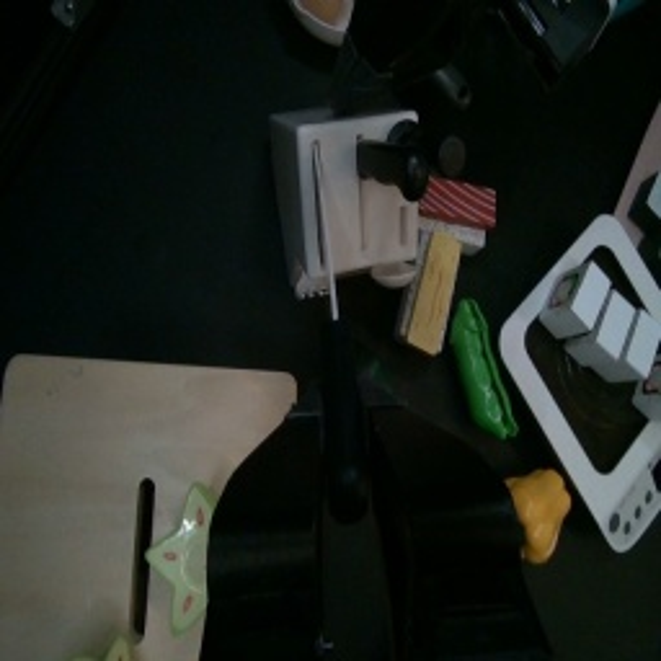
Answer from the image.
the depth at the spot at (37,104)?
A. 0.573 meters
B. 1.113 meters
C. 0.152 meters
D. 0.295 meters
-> D
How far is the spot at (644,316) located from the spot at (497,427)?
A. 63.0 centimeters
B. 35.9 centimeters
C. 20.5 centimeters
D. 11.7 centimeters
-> D
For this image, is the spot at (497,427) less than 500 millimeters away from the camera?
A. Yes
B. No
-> A
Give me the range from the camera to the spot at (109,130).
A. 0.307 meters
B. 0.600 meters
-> A
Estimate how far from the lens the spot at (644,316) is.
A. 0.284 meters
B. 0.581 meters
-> A
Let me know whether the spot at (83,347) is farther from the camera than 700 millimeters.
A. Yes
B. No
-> B
